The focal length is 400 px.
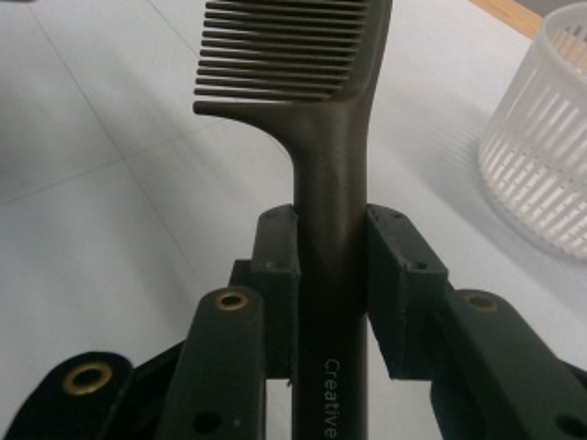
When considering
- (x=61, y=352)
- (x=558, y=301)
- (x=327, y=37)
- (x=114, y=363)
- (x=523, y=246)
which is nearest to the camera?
(x=114, y=363)

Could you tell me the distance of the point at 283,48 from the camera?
85mm

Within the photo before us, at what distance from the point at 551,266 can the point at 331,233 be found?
215mm

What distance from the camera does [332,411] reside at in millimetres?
84

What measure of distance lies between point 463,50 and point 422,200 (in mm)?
193

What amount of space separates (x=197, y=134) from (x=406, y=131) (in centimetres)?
15.2

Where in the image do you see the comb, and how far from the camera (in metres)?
(321,138), 0.085 metres

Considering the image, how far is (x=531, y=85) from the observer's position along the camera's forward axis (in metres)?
0.22

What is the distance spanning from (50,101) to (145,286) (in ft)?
0.54

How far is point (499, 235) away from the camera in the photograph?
25.1cm

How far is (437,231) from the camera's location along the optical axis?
0.811ft

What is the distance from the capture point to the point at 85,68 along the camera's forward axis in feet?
0.98

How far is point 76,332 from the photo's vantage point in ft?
0.63

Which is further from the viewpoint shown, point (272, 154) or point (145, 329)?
point (272, 154)

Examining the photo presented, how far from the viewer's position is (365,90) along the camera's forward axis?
8.7 centimetres

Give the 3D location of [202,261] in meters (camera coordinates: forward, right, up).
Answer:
(0.220, -0.050, -0.023)

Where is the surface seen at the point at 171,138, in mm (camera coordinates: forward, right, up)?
(270, -82, 55)

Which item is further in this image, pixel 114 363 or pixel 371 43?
pixel 371 43
